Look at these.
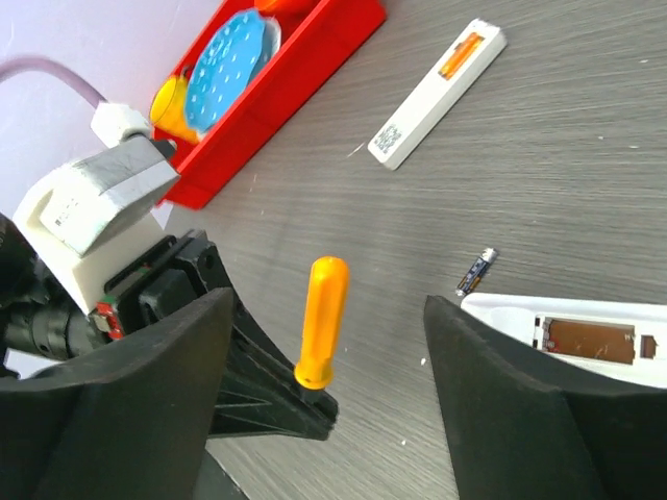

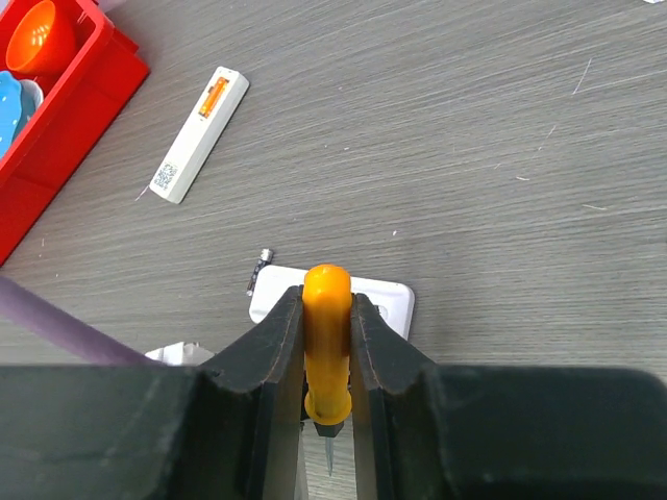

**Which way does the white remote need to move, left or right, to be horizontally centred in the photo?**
right

